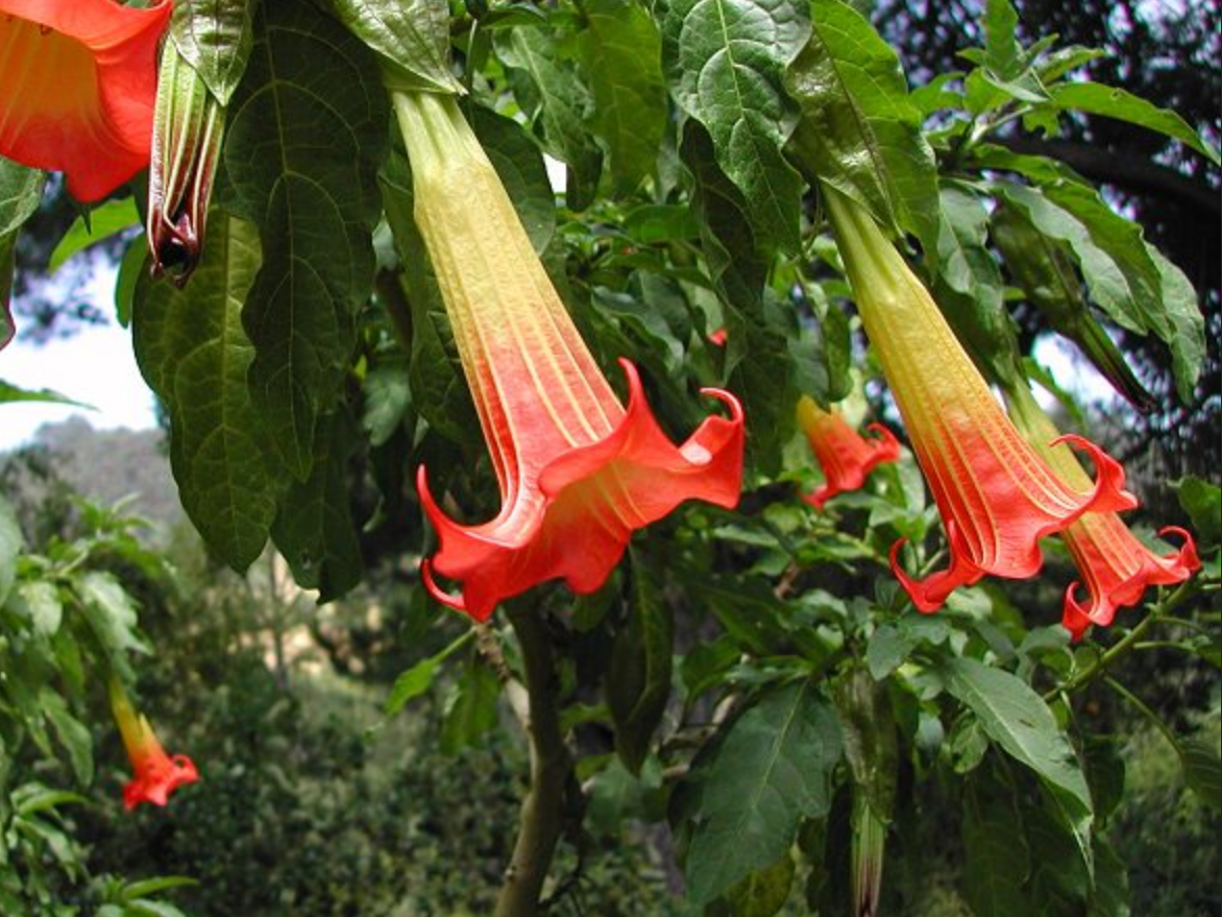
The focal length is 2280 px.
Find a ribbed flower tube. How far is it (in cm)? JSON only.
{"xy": [540, 392], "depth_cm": 68.5}
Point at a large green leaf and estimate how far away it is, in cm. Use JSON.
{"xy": [307, 213], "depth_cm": 75.9}
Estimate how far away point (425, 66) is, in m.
0.724
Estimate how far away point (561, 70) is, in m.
1.042
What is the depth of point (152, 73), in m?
0.695
